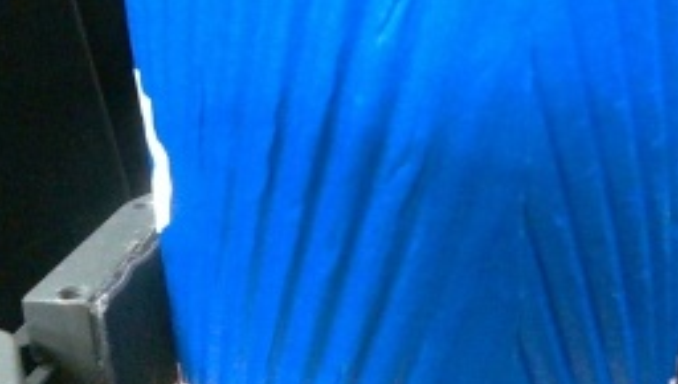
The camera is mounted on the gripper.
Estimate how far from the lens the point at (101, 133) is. It's about 123.2 centimetres away.
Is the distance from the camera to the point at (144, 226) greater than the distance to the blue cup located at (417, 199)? Yep.
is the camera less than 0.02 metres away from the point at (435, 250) Nope.
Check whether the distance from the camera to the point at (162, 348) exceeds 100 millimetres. Nope.
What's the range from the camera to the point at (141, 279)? 7.4 centimetres or so.
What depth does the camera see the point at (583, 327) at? I'd estimate 5.5 centimetres.
